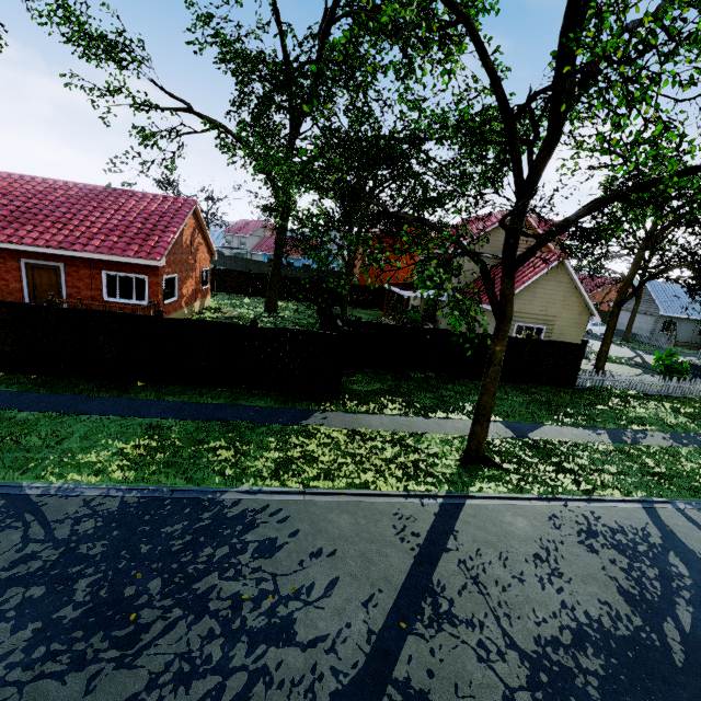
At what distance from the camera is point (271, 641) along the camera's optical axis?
16.0 ft

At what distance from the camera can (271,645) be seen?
4820 mm

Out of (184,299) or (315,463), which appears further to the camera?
(184,299)

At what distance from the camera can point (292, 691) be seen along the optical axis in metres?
4.35

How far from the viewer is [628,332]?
122ft

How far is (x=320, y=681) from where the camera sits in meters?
4.49

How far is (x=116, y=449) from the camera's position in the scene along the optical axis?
850 cm

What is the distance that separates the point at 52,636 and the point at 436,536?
6.24m

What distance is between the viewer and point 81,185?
19422 mm

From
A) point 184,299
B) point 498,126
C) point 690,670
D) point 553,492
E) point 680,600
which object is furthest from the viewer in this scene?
point 184,299

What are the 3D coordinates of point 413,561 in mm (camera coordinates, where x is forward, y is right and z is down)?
(6500, 1168, 3910)

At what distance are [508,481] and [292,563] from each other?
244 inches

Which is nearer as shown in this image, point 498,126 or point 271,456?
point 271,456

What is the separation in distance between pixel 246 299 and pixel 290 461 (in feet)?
84.0

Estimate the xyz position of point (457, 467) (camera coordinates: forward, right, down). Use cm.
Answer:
(970, 296, 323)

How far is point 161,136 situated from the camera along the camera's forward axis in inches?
795

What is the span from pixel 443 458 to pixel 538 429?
489cm

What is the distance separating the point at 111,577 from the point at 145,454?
3.43 m

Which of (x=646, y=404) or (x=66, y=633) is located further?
(x=646, y=404)

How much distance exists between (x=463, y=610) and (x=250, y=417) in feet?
24.2

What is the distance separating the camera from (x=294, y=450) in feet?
30.9

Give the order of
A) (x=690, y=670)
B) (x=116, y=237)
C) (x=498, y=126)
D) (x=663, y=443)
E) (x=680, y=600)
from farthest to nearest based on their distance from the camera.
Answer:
(x=116, y=237) > (x=663, y=443) > (x=498, y=126) > (x=680, y=600) > (x=690, y=670)

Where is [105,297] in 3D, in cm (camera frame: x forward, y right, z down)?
(1689, -1180, -256)
